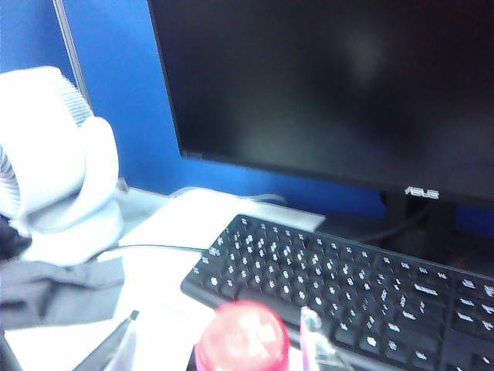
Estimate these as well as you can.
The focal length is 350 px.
Input: Work out how far the gripper fingertips are from the grey cloth @ [42, 294].
Output: Approximately 411 mm.
Input: In image terms, is the keyboard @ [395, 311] left of the end effector? Answer yes or no.
Output: No.
Input: How much further along its pointing direction must the tool tip go to reach the level of the keyboard?
Output: Approximately 183 mm.
